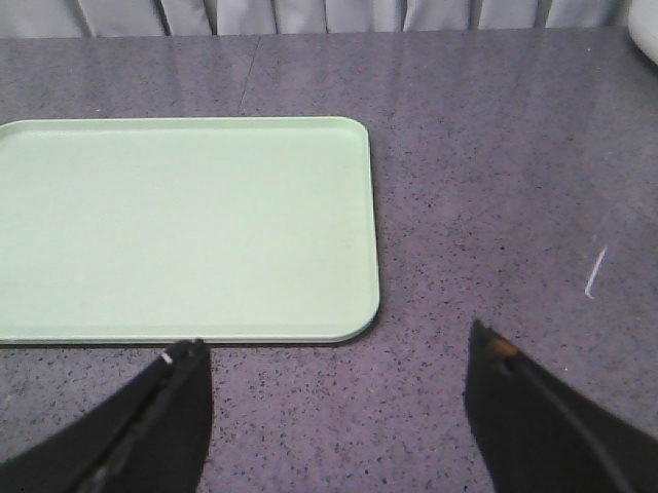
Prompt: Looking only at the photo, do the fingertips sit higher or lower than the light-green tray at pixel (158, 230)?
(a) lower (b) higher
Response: a

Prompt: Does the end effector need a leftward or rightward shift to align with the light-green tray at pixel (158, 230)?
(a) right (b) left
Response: b

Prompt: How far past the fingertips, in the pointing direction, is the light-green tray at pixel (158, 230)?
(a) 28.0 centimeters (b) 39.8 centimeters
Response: a

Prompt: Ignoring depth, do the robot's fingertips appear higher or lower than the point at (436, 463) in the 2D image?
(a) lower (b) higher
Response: b

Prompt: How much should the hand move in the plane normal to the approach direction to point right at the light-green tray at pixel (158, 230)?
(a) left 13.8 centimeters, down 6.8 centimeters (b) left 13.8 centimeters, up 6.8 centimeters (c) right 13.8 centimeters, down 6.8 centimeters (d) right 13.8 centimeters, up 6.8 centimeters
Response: a

